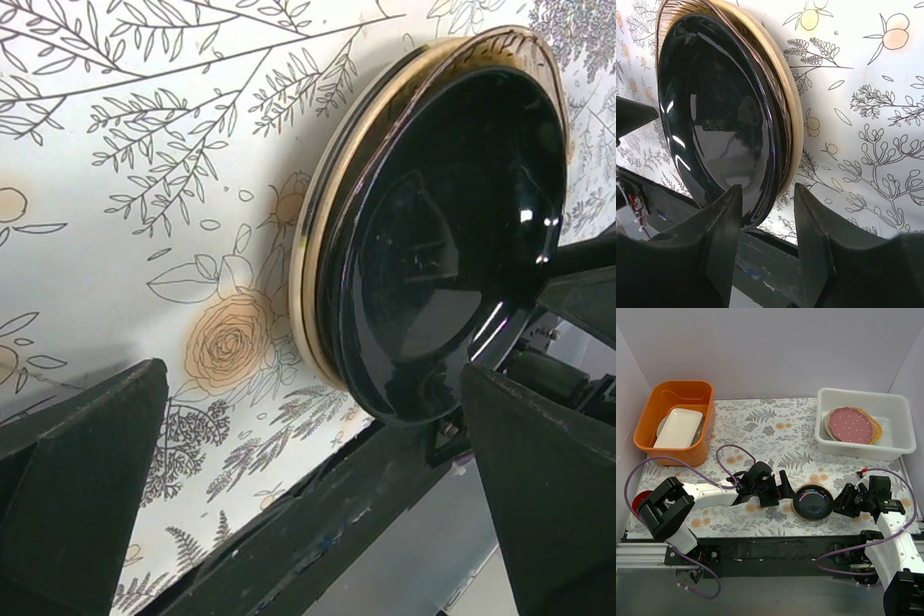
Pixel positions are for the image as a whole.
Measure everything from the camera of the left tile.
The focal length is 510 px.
To grasp the plate @ [445, 244], the jaws have to slide right.
The gripper's remaining advance to be level with the plate @ [445, 244] is 8.6cm.
